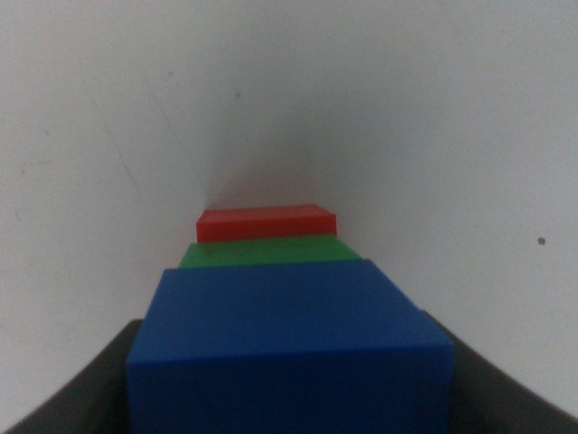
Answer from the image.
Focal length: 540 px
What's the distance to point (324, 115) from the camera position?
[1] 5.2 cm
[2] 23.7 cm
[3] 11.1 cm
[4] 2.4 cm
[2]
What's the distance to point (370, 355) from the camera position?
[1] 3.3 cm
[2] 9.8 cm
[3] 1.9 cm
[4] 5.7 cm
[2]
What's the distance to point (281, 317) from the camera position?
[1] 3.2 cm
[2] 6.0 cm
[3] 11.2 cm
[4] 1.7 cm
[3]
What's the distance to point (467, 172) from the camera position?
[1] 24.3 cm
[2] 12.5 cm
[1]
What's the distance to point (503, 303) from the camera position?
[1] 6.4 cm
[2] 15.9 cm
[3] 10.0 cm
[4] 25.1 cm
[4]
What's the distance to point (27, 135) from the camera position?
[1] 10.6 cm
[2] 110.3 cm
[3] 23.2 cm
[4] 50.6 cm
[3]
